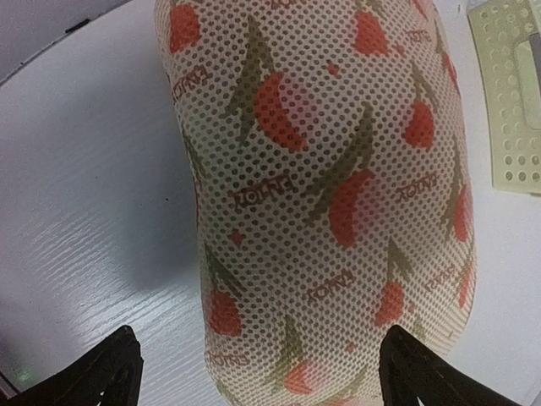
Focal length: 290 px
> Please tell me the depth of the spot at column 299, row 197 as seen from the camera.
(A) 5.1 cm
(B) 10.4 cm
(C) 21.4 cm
B
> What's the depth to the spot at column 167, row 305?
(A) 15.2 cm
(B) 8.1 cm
A
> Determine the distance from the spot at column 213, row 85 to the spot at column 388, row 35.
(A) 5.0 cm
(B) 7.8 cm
B
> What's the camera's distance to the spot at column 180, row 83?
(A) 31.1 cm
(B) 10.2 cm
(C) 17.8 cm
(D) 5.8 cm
B
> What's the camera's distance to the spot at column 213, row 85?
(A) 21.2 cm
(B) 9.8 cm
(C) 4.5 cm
B
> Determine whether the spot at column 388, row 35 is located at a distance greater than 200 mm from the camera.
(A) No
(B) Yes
A
